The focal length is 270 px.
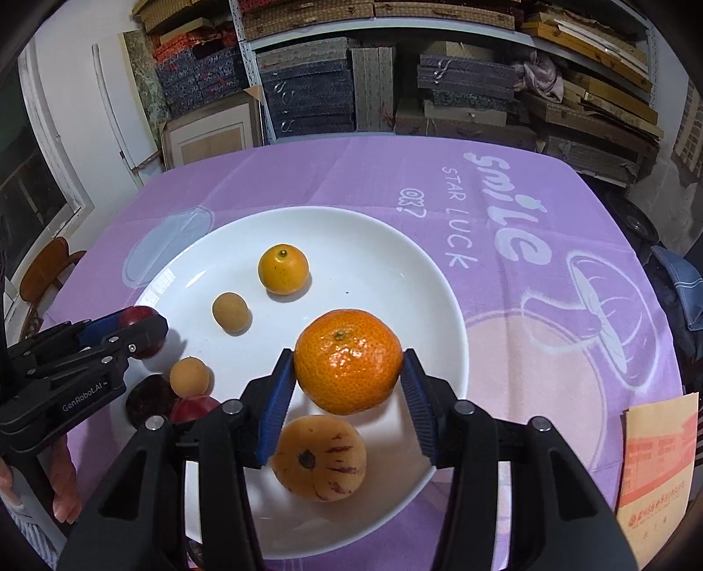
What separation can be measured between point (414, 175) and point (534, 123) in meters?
1.023

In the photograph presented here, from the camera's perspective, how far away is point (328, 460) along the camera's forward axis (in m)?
0.099

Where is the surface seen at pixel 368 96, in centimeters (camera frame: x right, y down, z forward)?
(8.9, -80.3, 91.7)

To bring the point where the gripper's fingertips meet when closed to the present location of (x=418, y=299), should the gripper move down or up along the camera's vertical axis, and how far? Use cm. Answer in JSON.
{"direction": "up", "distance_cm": 3.0}

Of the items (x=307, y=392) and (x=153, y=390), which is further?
(x=153, y=390)

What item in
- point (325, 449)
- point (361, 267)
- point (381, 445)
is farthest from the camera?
point (361, 267)

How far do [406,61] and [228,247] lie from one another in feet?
3.801

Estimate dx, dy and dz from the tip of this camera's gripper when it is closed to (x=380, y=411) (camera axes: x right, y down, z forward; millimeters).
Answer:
(18, 34, 13)

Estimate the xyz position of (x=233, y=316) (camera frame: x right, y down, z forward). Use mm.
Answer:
(-79, 19, 177)

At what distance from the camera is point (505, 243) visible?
0.226m

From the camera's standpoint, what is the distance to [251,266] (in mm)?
229

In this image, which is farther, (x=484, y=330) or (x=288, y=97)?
(x=288, y=97)

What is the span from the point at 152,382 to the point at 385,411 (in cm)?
15.6

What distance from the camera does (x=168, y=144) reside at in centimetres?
104.4

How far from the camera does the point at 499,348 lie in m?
0.164

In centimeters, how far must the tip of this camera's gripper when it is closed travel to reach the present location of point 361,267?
9.3

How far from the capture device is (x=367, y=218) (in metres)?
0.205

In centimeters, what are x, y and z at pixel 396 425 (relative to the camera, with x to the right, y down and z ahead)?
(2.7, 7.5, 13.4)

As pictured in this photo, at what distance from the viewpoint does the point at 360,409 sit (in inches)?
4.20

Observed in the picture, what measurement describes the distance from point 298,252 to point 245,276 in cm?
6.7

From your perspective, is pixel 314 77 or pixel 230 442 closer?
pixel 230 442

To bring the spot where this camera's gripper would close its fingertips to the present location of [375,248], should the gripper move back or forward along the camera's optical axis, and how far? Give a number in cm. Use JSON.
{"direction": "forward", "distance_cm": 7.1}

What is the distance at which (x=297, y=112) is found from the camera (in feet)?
3.299

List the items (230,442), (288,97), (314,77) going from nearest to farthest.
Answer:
(230,442), (314,77), (288,97)

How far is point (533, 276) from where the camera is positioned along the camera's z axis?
19.8cm

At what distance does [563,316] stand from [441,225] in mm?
145

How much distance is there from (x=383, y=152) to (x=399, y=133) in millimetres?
762
